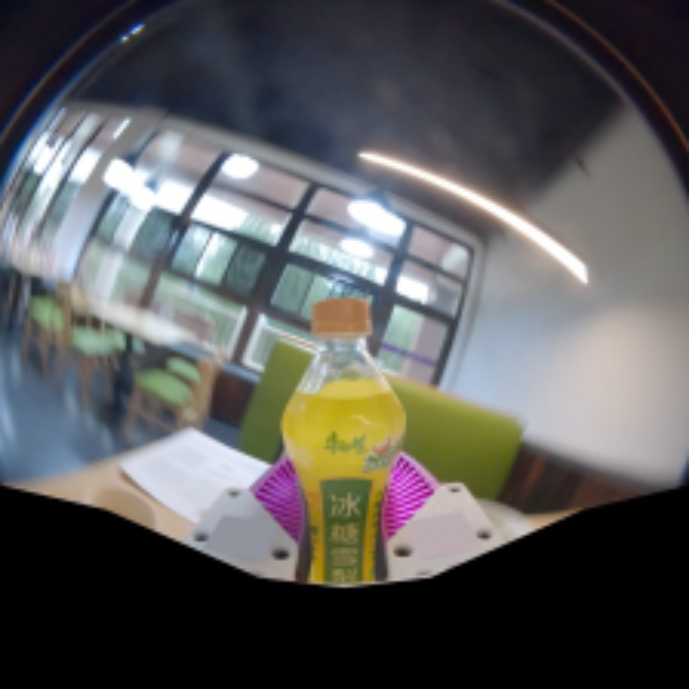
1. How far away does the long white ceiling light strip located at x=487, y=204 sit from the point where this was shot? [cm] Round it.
87 centimeters.
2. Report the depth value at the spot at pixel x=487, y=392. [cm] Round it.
209 centimeters.
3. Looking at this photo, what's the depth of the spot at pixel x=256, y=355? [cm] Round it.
288 centimeters.
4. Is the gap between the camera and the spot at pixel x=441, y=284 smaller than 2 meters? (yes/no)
No.
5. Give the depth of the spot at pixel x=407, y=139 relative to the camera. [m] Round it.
2.05 meters.
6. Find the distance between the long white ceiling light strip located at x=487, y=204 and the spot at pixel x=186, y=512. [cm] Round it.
128 centimeters.
